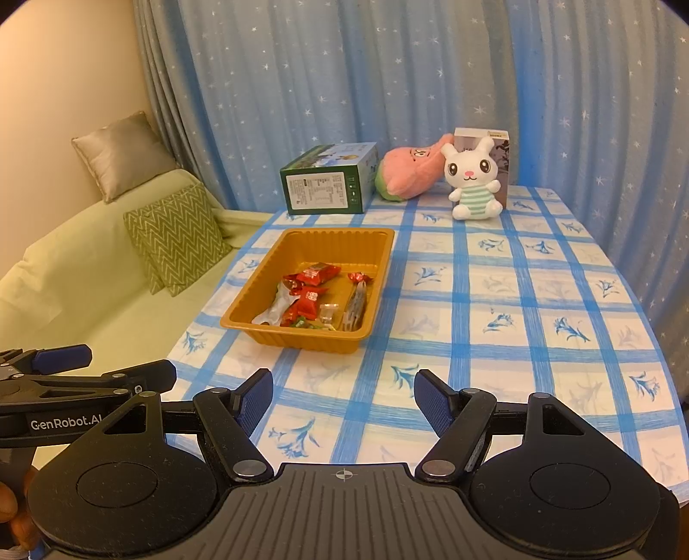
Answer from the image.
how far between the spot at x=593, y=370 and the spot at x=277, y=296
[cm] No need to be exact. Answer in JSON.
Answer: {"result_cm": 50}
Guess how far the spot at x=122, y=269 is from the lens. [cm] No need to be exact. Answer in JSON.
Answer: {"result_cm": 117}
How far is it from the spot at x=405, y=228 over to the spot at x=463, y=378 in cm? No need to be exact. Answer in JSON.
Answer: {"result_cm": 40}
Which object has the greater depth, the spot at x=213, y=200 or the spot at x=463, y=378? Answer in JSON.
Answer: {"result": "spot at x=213, y=200"}
